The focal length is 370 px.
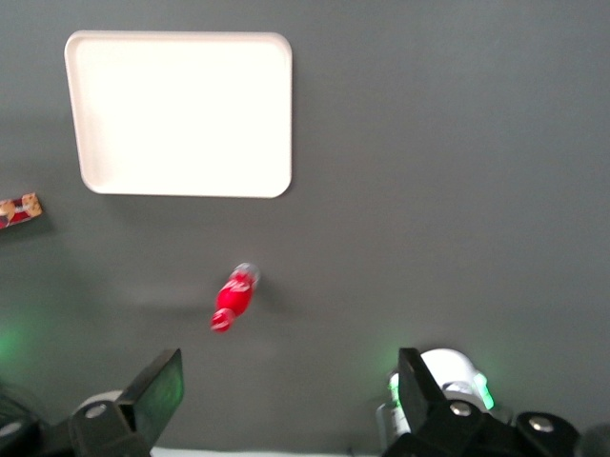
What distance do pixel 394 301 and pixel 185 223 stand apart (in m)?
0.421

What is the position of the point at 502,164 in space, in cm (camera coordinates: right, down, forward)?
(33.6, -11.3, 63.3)

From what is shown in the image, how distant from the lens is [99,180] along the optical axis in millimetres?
654

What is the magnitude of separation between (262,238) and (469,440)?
61.0 cm

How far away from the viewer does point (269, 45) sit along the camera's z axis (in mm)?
589

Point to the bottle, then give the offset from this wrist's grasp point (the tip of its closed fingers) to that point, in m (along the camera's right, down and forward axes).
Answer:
(233, 297), offset (-0.116, 0.061, 0.460)

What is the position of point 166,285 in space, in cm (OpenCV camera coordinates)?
(-27.6, 10.8, 70.6)

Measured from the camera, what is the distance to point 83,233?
68.1 centimetres

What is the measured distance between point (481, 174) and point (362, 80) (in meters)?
0.263

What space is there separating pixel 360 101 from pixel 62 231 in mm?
594

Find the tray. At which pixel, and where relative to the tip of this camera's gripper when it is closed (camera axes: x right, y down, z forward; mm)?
(181, 112), offset (-211, -255, 478)

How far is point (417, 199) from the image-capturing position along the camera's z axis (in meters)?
0.653

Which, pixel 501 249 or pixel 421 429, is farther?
pixel 501 249

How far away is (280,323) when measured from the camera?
2.375ft

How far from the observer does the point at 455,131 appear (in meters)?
0.621

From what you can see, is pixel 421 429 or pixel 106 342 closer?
pixel 421 429

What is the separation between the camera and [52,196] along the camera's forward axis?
662 millimetres

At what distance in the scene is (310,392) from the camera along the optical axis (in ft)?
2.506

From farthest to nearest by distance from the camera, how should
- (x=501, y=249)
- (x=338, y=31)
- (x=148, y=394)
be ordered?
(x=501, y=249) > (x=338, y=31) > (x=148, y=394)
